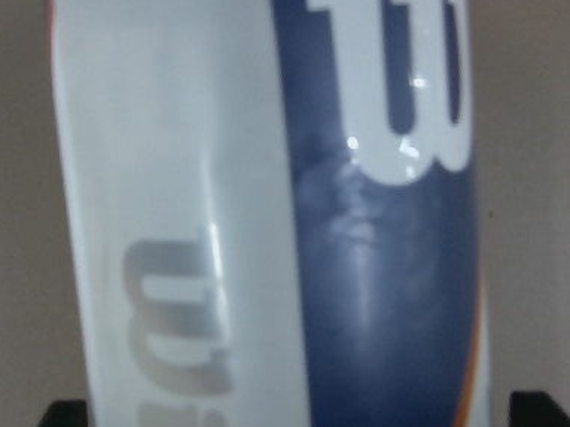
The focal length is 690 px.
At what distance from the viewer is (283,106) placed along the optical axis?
10.5 cm

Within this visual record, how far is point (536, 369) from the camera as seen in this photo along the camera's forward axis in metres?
0.19

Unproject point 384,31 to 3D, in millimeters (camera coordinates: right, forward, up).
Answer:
(16, 108, 29)

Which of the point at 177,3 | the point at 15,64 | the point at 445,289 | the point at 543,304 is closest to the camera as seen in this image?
the point at 177,3

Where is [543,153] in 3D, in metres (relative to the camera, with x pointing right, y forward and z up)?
(0.065, 0.178, 0.015)

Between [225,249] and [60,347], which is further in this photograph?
[60,347]

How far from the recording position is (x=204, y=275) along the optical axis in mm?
110

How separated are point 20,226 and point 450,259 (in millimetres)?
102

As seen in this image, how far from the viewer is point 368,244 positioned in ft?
0.37

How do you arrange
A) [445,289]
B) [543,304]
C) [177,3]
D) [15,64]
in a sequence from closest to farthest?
1. [177,3]
2. [445,289]
3. [15,64]
4. [543,304]

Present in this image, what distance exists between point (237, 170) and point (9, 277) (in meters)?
0.09

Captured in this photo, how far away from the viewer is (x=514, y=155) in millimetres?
177

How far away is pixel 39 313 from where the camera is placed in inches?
6.70

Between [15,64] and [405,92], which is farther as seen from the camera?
[15,64]

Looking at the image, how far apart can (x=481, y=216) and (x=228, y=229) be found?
92 millimetres

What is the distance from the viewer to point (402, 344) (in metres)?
0.12

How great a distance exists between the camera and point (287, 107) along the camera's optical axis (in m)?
0.11

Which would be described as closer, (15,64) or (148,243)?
(148,243)

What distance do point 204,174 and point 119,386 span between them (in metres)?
0.04

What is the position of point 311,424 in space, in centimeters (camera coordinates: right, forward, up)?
(0.4, 11.5, -3.4)

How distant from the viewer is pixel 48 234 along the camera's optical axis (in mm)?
167

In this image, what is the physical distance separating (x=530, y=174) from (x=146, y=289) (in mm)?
109
